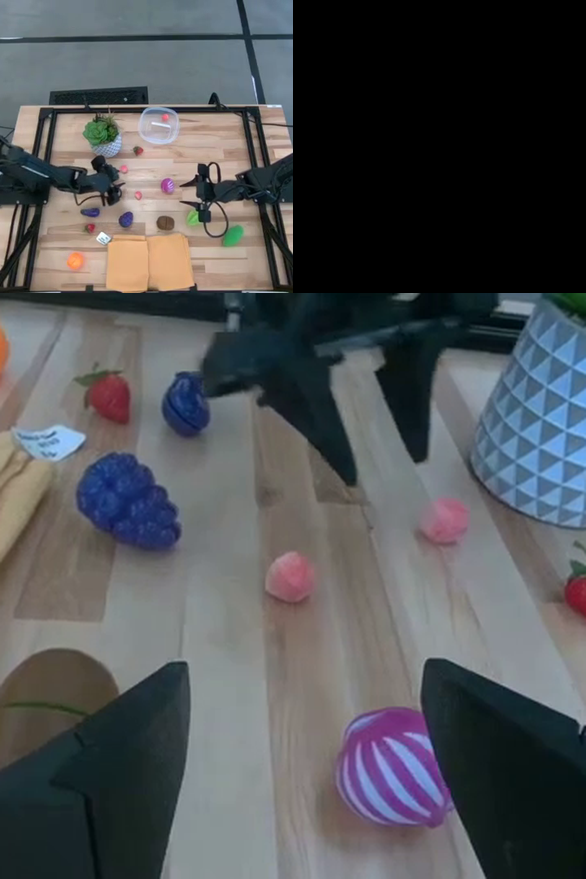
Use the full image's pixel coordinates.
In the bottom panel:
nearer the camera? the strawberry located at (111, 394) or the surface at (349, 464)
the surface at (349, 464)
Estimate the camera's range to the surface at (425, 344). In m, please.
0.321 m
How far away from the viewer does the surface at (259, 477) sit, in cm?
38.6 cm
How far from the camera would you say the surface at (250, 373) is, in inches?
11.8 in
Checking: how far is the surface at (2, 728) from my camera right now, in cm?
18.7 cm
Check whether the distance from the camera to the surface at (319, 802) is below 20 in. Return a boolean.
true
